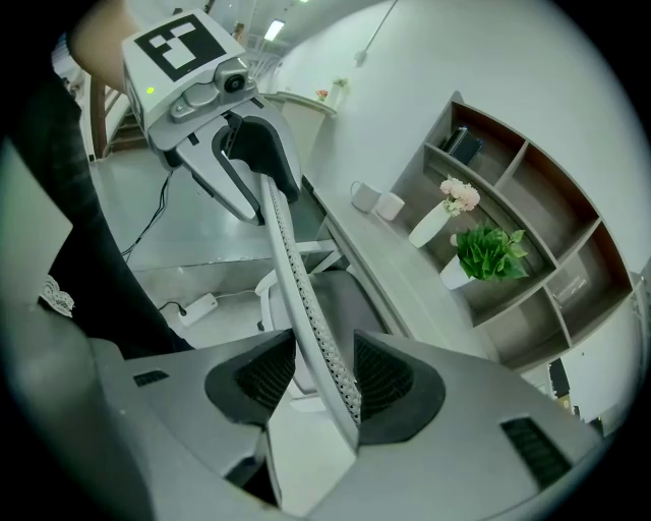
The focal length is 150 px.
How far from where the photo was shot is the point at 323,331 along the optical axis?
101 mm

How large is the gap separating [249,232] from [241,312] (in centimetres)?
47.5

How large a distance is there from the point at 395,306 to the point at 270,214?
0.307m

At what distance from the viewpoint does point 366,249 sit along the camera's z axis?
403mm

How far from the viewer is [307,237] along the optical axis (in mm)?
1020

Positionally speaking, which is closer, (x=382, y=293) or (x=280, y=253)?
(x=280, y=253)

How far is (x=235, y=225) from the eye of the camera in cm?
84.4

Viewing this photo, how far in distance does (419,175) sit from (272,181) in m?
0.698

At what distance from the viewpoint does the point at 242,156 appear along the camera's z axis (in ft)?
0.541

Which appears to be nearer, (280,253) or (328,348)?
(328,348)

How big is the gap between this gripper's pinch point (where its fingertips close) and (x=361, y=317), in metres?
0.717

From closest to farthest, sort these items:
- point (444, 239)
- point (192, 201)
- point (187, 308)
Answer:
point (444, 239), point (187, 308), point (192, 201)

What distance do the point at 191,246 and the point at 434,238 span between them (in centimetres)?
117.8

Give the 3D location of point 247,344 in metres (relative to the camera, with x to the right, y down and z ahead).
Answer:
(-0.043, 0.048, 0.072)

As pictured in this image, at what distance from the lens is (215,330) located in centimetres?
67.0

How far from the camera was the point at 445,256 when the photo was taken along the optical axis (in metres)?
0.563

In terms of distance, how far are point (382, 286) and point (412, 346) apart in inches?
10.94

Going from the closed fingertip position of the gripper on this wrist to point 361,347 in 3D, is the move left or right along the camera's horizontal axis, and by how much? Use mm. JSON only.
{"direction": "right", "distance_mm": 32}

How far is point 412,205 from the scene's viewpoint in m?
0.648

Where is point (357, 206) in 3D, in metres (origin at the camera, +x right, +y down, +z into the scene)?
(0.118, -0.193, 0.550)

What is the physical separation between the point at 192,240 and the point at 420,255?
3.539 feet

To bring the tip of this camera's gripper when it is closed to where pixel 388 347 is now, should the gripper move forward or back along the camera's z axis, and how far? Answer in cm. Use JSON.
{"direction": "back", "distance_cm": 3.1}

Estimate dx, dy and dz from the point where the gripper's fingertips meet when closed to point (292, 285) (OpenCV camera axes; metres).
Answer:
(-0.018, -0.032, 0.006)

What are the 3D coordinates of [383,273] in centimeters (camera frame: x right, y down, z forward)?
(14.4, 3.9, 36.6)

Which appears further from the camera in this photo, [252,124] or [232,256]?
[232,256]

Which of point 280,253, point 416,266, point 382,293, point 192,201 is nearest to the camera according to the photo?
point 280,253

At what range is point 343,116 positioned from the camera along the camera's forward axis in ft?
3.065
